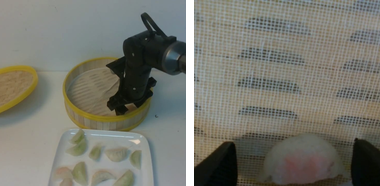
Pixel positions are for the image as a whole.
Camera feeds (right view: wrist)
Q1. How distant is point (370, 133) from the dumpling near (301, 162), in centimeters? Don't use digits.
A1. four centimetres

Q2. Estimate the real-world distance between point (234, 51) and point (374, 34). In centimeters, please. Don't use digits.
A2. seven centimetres

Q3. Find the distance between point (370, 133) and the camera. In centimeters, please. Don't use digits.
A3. twelve centimetres

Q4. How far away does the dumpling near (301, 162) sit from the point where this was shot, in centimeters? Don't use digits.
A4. eleven centimetres

